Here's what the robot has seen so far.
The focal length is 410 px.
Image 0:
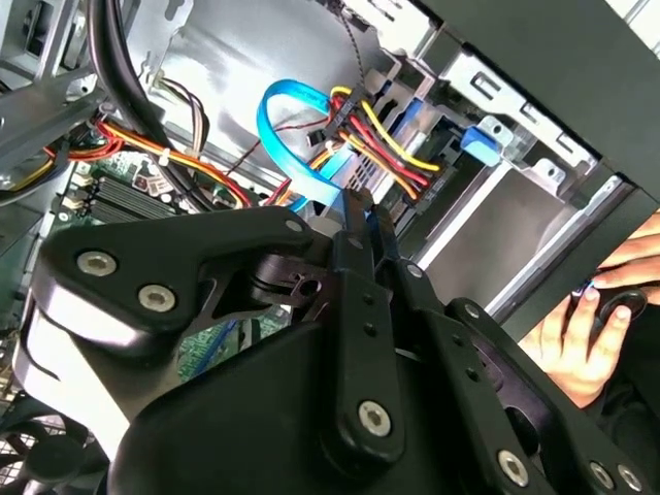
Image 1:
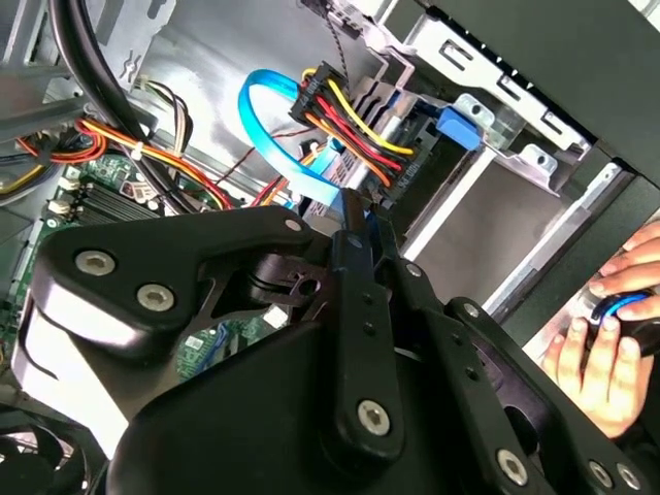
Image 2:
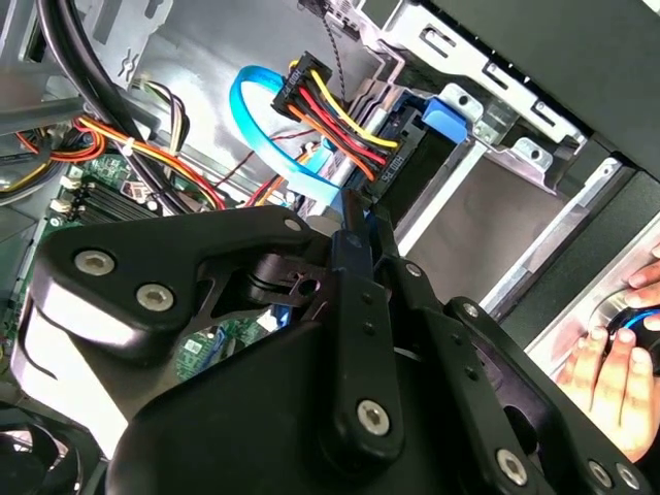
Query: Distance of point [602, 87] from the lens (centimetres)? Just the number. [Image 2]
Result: 13.2
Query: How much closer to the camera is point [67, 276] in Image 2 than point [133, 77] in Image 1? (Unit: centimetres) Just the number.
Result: 16.3
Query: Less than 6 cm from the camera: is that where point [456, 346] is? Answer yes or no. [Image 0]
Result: no
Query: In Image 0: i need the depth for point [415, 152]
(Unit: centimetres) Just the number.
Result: 18.1
